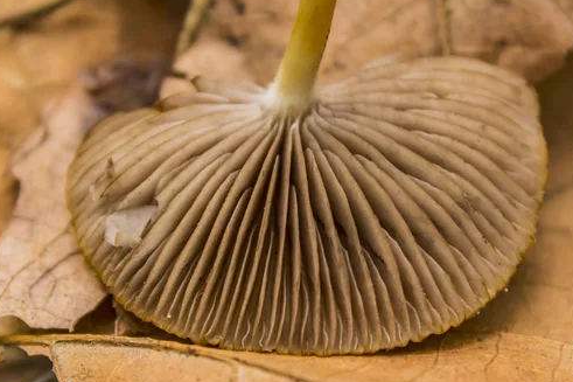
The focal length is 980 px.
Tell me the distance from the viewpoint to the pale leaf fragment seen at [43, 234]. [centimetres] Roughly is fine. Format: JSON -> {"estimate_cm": 10}
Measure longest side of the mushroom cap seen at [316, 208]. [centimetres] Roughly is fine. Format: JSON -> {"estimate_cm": 4}
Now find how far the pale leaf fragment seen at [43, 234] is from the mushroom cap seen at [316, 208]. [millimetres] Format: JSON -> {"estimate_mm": 28}
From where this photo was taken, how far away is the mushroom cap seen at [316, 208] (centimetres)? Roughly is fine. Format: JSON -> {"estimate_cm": 9}
